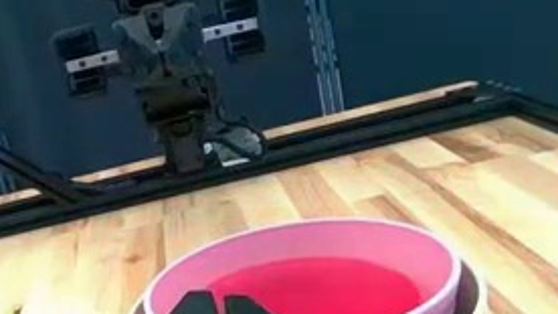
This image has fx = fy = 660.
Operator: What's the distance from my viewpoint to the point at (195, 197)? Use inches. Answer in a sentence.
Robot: The point at (195, 197) lies at roughly 29.2 inches from the camera.
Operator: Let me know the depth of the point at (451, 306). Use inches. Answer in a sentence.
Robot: Along the camera's viewing axis, the point at (451, 306) is 10.4 inches out.
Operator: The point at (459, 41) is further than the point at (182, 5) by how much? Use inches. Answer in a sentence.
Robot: The additional distance from the camera to the point at (459, 41), beyond the point at (182, 5), is 37.1 inches.
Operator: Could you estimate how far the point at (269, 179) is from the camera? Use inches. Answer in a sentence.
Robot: Relative to the camera, the point at (269, 179) sits at a depth of 29.8 inches.
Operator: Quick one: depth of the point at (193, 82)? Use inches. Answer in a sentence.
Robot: The point at (193, 82) appears at a camera distance of 28.1 inches.
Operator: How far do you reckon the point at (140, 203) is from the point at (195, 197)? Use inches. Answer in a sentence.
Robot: distance from the point at (140, 203) to the point at (195, 197) is roughly 2.6 inches
